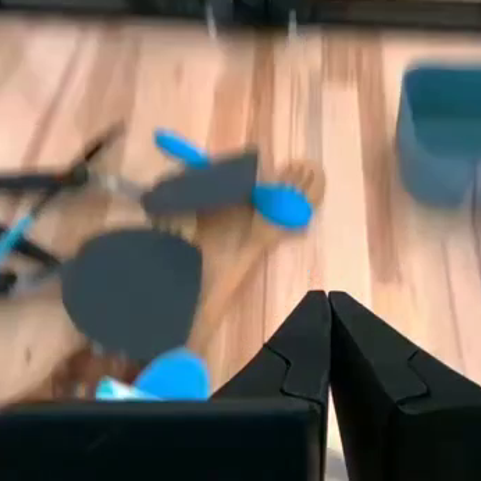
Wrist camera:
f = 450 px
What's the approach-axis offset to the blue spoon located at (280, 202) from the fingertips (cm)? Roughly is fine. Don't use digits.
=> Thirty-four centimetres.
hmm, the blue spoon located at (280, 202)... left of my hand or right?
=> Left.
